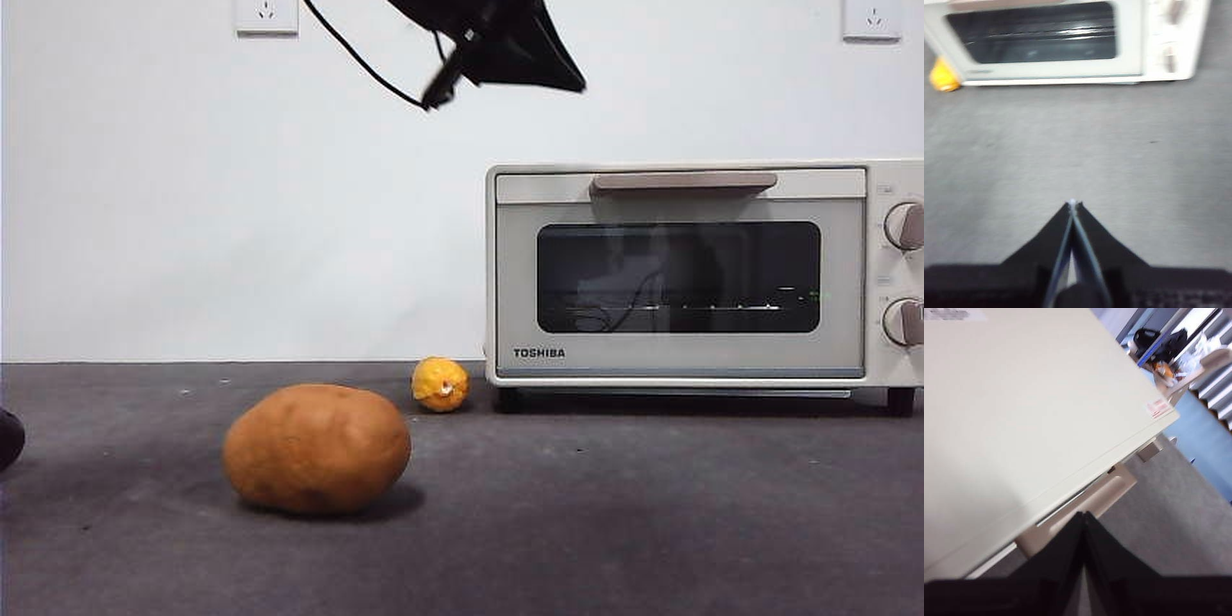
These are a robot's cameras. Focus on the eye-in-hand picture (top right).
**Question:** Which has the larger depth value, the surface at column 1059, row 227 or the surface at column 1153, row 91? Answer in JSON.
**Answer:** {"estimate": "surface at column 1153, row 91"}

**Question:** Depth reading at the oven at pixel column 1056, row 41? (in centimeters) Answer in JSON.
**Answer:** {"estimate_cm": 38.6}

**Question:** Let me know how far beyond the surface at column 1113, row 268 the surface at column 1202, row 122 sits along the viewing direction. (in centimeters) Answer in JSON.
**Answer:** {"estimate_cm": 33.8}

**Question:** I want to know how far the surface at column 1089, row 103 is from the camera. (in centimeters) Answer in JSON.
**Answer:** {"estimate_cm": 45.8}

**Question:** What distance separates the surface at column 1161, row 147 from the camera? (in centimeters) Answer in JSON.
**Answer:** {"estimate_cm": 40.2}

